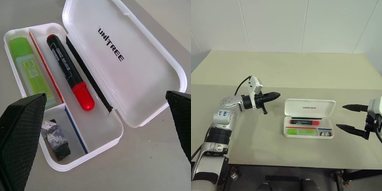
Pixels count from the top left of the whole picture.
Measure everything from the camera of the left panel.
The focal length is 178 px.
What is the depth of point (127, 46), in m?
0.193
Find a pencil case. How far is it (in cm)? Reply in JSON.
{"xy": [131, 60], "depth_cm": 19.2}
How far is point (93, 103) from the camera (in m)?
0.218
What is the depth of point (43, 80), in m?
0.225
